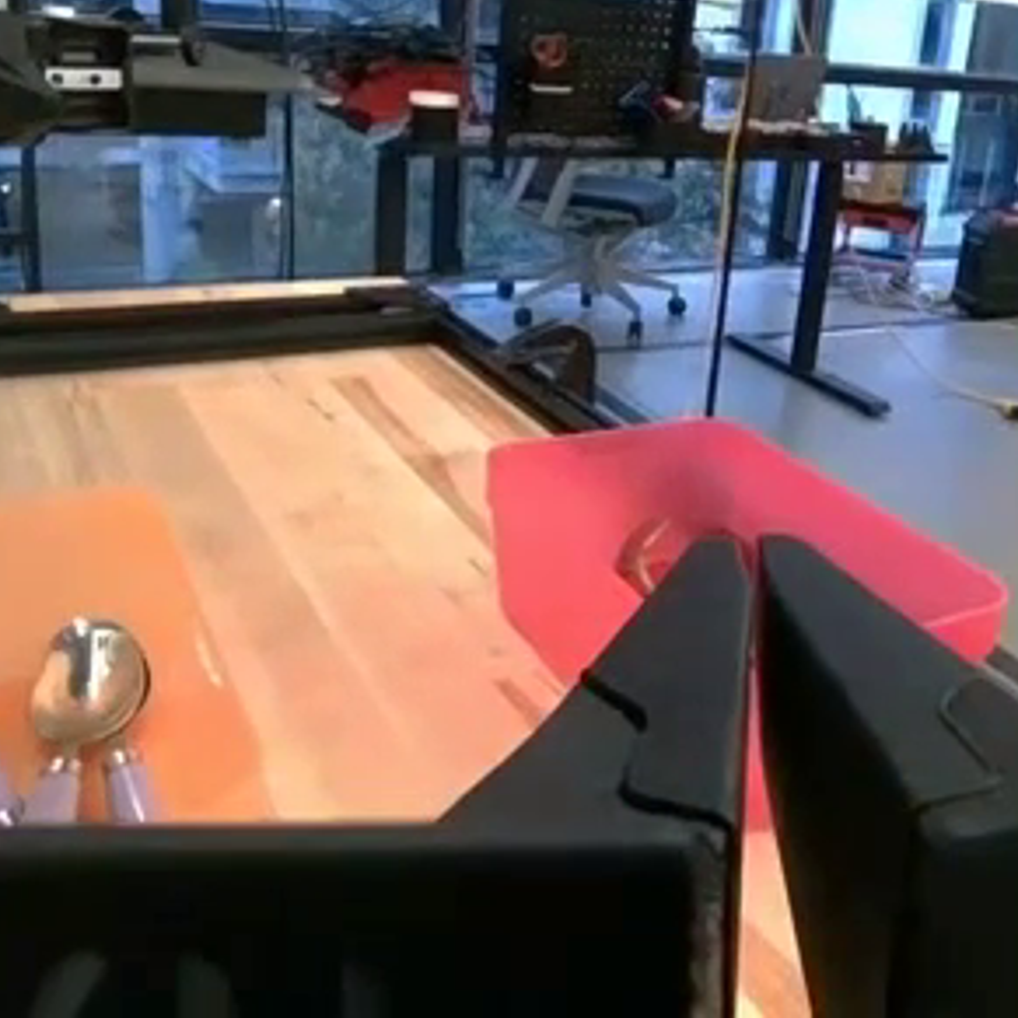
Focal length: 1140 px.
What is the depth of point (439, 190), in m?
3.78
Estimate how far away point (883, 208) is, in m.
4.48
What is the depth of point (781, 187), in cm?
448.7
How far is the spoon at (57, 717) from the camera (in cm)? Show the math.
Actual size ≈ 2.8 cm
Opposite edges: (29, 707), (111, 737)
Size in the image = √((111 - 29)² + (737 - 707)²) = 87 px
Depth = focal length × actual size / size in the image = 1140 × 2.8 / 87 = 36.7 cm
